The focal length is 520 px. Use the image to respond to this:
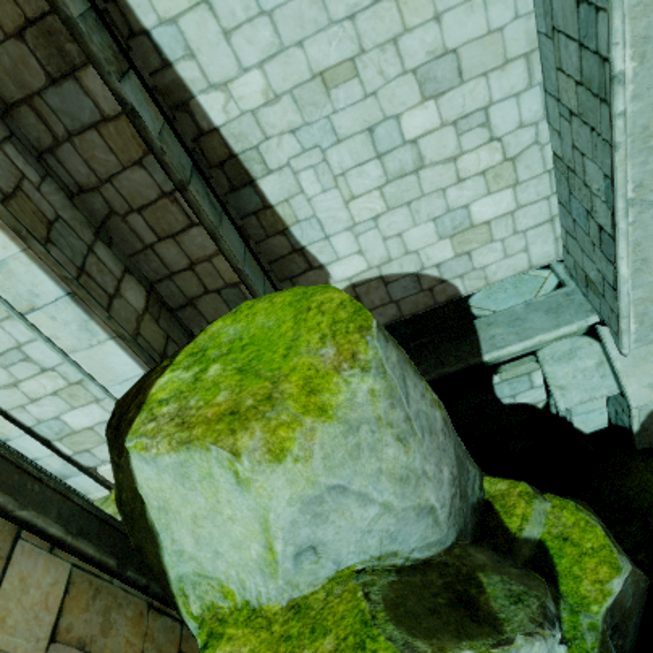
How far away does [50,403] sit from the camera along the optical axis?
19.2 ft

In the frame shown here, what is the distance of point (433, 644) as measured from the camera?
9.33ft

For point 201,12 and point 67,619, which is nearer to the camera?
point 67,619

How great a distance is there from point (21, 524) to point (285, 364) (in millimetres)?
1798

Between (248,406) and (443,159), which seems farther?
(443,159)

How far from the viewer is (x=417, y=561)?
3492mm

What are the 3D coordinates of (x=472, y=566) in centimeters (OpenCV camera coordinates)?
(109, 179, 373)

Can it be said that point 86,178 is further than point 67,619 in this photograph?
Yes

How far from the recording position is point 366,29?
16.4 ft

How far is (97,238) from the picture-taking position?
512 cm

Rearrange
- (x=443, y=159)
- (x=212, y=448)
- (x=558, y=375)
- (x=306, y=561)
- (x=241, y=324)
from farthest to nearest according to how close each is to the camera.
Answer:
(x=558, y=375) > (x=443, y=159) > (x=241, y=324) > (x=306, y=561) > (x=212, y=448)

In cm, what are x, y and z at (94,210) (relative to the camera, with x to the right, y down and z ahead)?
(-227, -111, 518)

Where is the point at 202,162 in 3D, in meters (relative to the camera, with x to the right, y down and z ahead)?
(-1.32, -1.73, 5.67)

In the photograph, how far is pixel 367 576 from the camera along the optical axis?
10.4 feet

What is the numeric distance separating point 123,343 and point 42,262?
1.01 m

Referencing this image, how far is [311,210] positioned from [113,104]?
7.62 feet

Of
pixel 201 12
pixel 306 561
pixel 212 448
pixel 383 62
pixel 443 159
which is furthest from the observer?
pixel 443 159

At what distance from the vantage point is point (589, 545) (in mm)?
4414

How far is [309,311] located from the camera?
3618mm

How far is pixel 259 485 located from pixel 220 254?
3.28 m

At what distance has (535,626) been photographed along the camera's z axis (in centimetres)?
337

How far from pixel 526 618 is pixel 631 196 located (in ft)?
11.7

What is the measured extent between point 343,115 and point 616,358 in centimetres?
404
